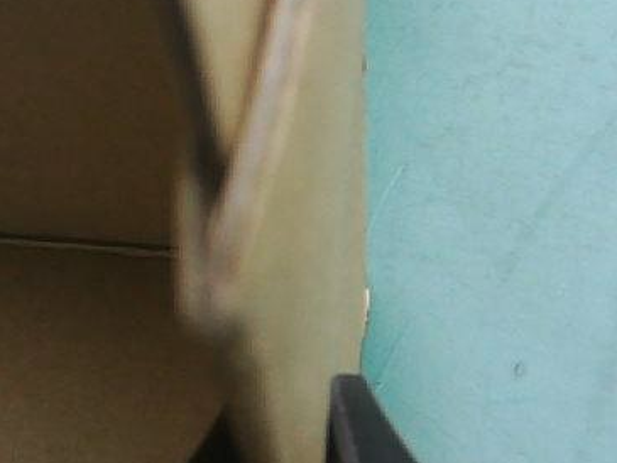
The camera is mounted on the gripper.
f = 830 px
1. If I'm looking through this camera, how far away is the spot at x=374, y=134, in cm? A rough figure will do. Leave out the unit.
25
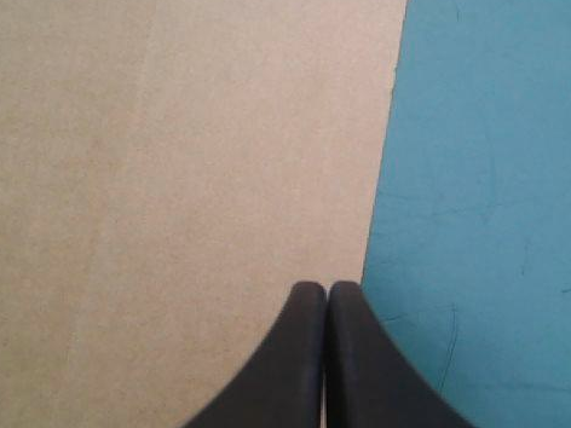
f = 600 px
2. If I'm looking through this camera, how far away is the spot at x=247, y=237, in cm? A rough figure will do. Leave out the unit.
23
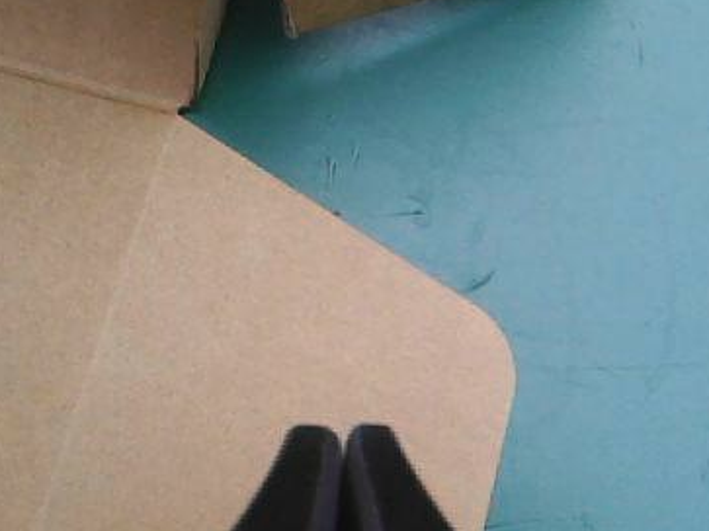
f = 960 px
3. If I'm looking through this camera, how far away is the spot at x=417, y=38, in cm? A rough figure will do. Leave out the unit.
24
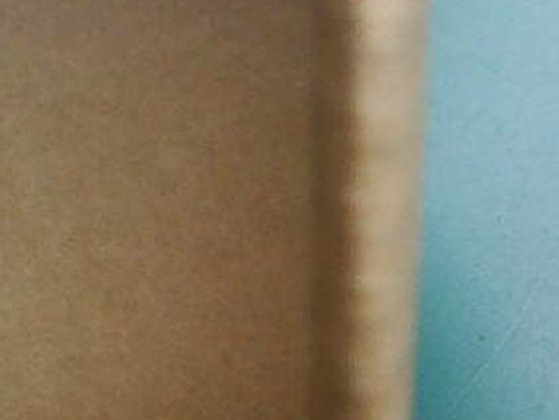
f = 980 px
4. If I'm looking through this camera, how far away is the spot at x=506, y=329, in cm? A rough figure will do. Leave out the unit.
31
